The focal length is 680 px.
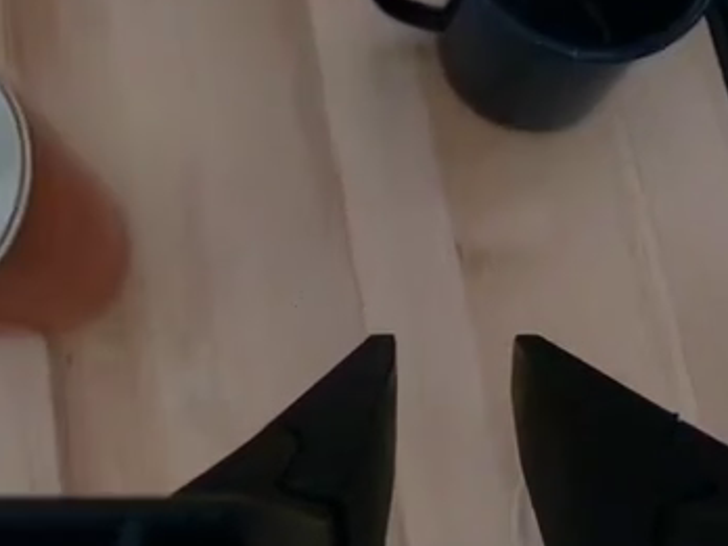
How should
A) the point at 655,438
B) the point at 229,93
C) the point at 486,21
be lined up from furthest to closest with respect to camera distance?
the point at 229,93 > the point at 486,21 > the point at 655,438

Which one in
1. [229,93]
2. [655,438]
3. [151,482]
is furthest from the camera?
[229,93]

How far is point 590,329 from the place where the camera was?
30.2cm

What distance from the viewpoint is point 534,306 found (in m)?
0.304

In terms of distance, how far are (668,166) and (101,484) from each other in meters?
0.292

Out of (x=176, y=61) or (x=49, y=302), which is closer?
(x=49, y=302)

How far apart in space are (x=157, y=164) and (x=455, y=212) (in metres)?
0.137

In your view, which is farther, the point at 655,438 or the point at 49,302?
the point at 49,302

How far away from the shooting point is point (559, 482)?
8.1 centimetres

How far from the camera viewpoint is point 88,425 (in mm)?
292

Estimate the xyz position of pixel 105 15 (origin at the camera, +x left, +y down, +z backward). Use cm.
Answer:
(12.2, -12.2, -32.4)

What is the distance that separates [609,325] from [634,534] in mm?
255

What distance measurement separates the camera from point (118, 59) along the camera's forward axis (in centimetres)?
32.0

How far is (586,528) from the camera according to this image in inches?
2.92

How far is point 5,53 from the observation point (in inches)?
12.58

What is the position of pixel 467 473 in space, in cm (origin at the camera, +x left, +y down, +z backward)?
(-4.5, 8.6, -29.1)

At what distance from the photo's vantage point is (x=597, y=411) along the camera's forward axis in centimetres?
7.5

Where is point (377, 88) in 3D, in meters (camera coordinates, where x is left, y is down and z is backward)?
(-0.007, -0.088, -0.320)

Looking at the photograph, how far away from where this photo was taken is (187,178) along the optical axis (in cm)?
31.1

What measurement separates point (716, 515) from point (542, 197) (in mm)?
271

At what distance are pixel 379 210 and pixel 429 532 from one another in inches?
5.57

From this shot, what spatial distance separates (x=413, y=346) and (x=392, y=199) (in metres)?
0.067

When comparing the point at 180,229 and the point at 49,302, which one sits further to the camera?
the point at 180,229
